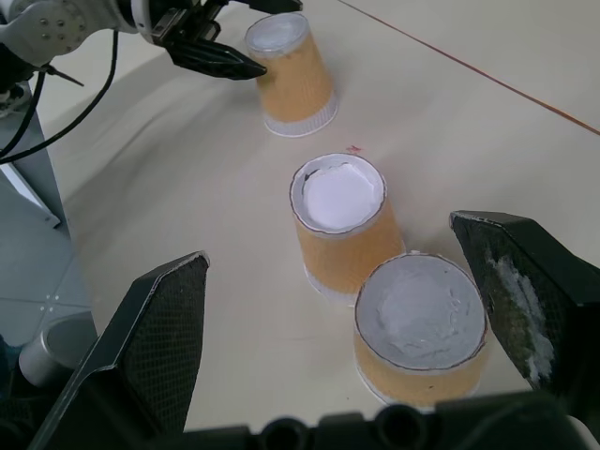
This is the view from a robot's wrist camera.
**How far back from the lens is point (x=352, y=377)? Give it in centimeters.**
22.2 centimeters from the camera.

**Say the depth of point (x=415, y=258). Give it in centimeters.**
Point (x=415, y=258) sits about 16.7 centimeters away.

**Give me the range from the camera to point (x=62, y=346). Give it in centimeters.**
Its depth is about 42.0 centimeters.

**Tell me the distance from the camera to point (x=96, y=22). Give it in centimeters.**
Roughly 31.4 centimeters.

**how far away is point (x=422, y=112) from the camera in this shot
Give it in centimeters.**
About 33.0 centimeters.

**distance from camera to point (x=141, y=22)? Give it in centimeters.**
Estimated at 29.8 centimeters.

